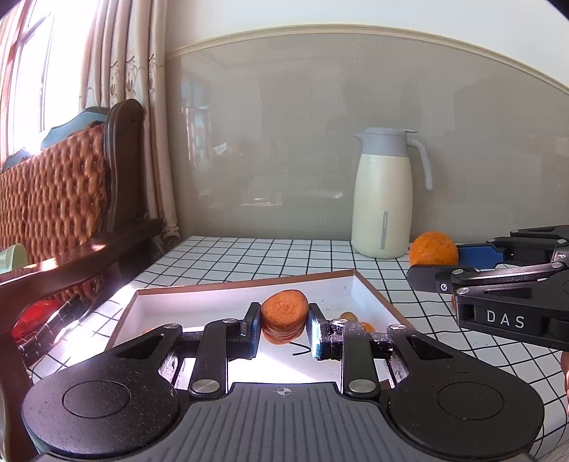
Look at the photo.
Q1. What's the range from the camera to the point at <446, 232>, in centimetres? Say it as you would aloud.
A1. sixty-two centimetres

Q2. What's the range from the camera to the point at <97, 259>, in centimetres? Say it as you would aloud.
A2. forty-two centimetres

Q3. What's the range from the camera to the point at <373, 341>, in centimetres? Say it as you would aloud.
A3. nine centimetres

